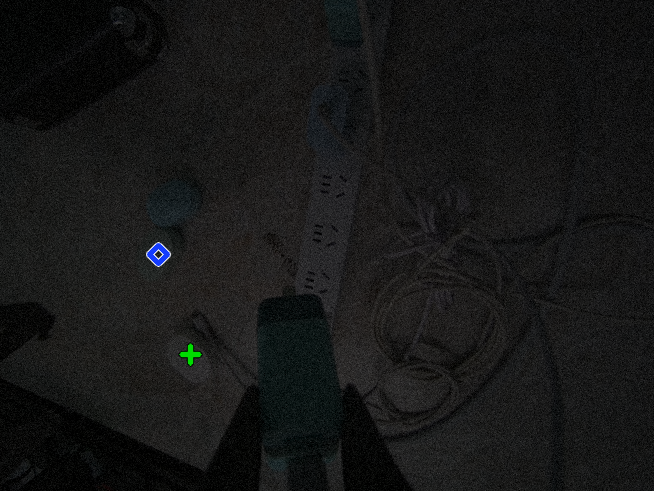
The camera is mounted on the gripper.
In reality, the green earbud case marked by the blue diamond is 45 millimeters wide.
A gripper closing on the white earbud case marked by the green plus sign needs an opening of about 58 millimeters.
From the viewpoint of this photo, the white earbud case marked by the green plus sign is 304 millimeters away.
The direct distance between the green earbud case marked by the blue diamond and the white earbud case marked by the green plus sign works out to 110 millimeters.
